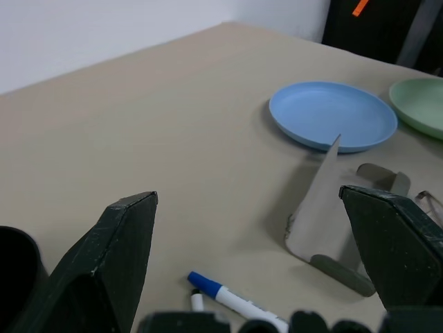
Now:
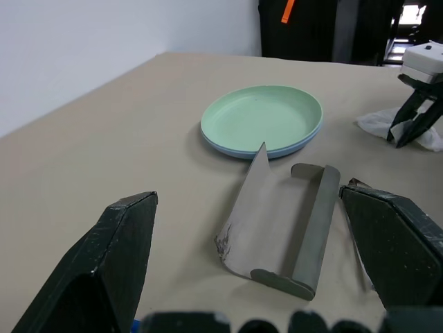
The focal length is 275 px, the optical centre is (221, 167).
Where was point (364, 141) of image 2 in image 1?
[436, 156]
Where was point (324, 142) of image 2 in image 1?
[394, 148]
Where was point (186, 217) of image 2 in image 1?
[248, 190]
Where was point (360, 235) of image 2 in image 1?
on the gripper
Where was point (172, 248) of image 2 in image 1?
[232, 217]
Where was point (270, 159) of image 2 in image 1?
[338, 153]
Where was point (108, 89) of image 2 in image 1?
[173, 48]
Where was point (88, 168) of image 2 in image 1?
[153, 122]
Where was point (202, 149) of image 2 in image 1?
[267, 128]
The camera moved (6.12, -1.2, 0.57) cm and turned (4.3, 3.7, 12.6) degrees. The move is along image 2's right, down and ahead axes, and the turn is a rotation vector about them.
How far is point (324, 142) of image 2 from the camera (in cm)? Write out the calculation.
Match in image 1: (394, 148)
Lens distortion: small
With the camera's turn undone = (394, 148) rotated by (-4.3, -3.7, -12.6) degrees = (364, 135)
Parallax in x = 364 - 324 = 40 px
Pixels from centre = 364 - 221 = 143 px
Depth = (focal length * move right - pixels from centre * move ahead) / parallax = (275 * 6.12 - 143 * 0.57) / 40 = (1683 - 81.51) / 40 = 1601.49 / 40 = 40.0 cm
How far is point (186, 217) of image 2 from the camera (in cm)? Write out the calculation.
Match in image 1: (248, 190)
Lens distortion: small
With the camera's turn undone = (248, 190) rotated by (-4.3, -3.7, -12.6) degrees = (237, 206)
Parallax in x = 237 - 186 = 51 px
Pixels from centre = 237 - 221 = 16 px
Depth = (focal length * move right - pixels from centre * move ahead) / parallax = (275 * 6.12 - 16 * 0.57) / 51 = (1683 - 9.12) / 51 = 1673.88 / 51 = 32.8 cm
